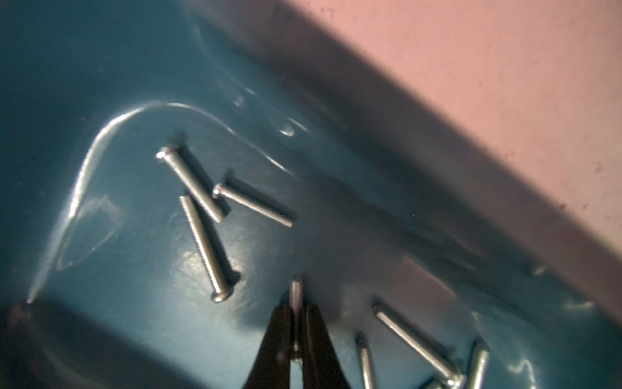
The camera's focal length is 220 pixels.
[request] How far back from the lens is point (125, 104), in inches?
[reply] Close to 3.3 in.
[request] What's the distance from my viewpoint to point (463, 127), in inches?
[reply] Close to 3.3 in.
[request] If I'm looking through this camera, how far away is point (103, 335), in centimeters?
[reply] 10.1 cm.
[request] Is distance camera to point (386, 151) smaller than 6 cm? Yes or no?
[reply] no
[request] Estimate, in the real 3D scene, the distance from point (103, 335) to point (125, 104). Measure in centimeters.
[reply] Just about 9.8 cm.
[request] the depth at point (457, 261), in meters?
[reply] 0.091 m from the camera.
